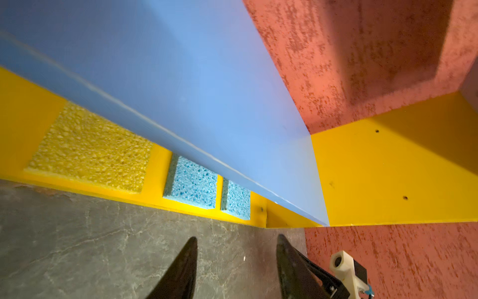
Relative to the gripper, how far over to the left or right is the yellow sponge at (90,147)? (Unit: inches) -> Left 4.8 inches.
